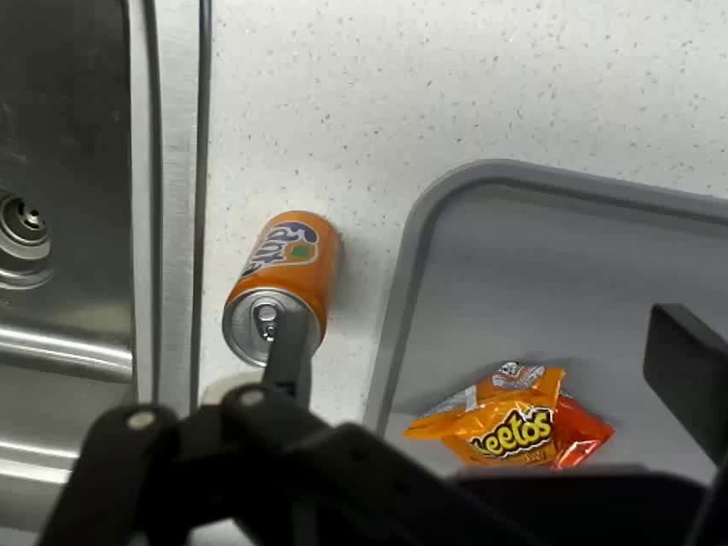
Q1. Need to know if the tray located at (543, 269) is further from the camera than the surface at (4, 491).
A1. No

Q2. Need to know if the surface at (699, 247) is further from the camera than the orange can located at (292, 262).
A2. Yes

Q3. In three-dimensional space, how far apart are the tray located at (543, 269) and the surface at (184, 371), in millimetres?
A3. 277 millimetres

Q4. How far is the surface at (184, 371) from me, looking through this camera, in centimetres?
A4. 48.2 centimetres

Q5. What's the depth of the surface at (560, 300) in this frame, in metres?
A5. 0.429 metres

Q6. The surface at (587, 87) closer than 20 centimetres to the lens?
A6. No

